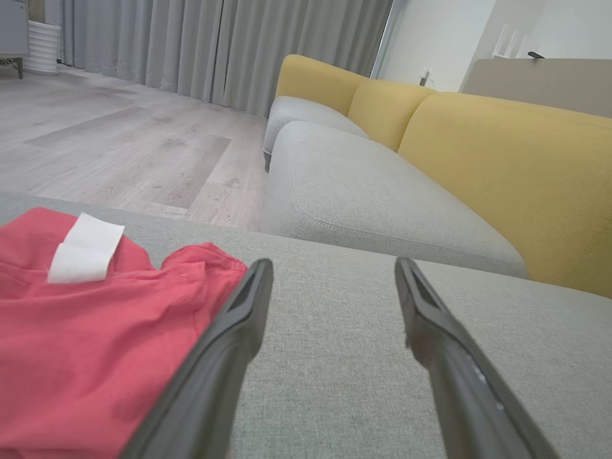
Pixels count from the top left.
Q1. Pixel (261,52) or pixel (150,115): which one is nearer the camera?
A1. Pixel (150,115).

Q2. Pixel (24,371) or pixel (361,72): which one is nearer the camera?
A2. Pixel (24,371).

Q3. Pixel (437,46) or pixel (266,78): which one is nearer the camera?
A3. Pixel (437,46).

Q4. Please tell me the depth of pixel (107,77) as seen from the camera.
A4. 3.04 m.

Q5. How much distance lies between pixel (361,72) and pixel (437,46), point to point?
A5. 1.43 m.

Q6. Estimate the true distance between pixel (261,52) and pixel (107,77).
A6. 1.45 m.

